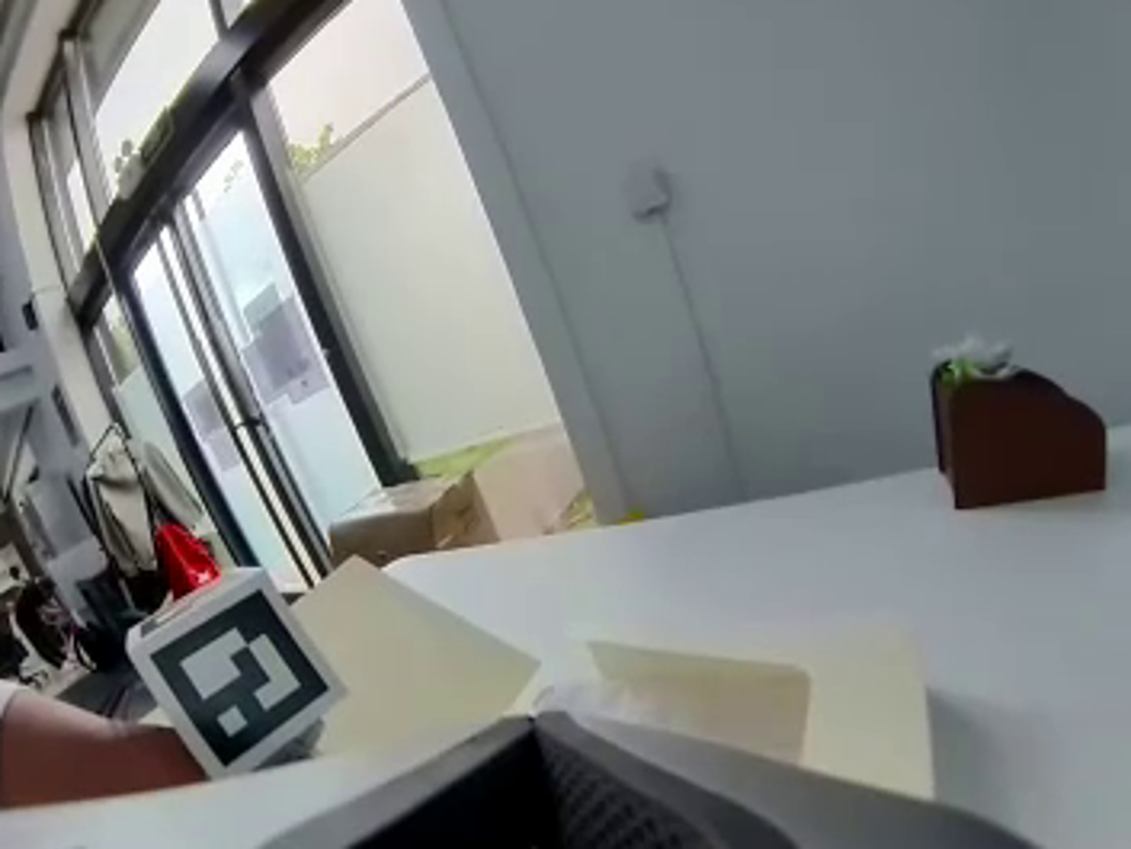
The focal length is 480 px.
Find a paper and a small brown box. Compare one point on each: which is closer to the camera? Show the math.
Paper: at (421, 671), depth ≈ 40.1 cm
Small brown box: at (421, 517), depth ≈ 134.6 cm
Comparison: 40.1 < 134.6
Closer: paper
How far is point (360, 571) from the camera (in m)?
0.487
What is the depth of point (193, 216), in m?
1.835
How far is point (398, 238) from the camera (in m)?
1.490
